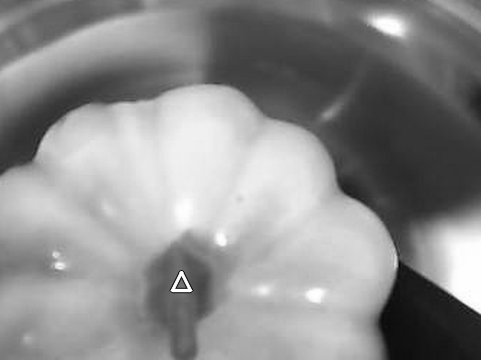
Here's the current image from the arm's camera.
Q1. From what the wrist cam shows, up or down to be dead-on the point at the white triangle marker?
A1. Up, in the camera frame.

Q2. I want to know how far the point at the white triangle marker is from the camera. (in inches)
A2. The depth is 3.4 inches.

